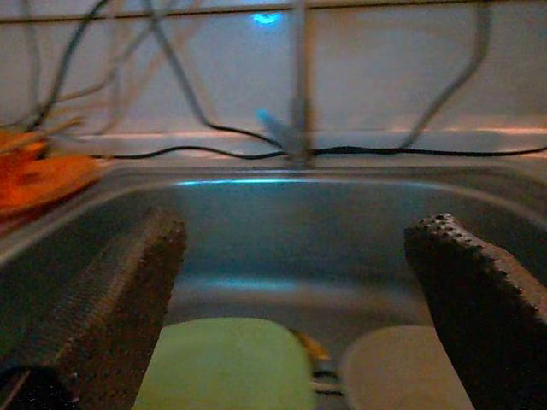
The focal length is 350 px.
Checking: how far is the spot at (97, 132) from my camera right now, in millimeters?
544 millimeters
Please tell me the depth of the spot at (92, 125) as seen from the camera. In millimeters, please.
537 millimeters
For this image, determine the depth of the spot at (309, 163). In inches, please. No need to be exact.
19 inches
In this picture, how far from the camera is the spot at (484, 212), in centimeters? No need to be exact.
38 centimeters
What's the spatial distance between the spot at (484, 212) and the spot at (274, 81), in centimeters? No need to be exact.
31 centimeters
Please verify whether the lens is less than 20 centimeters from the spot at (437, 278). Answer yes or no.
yes
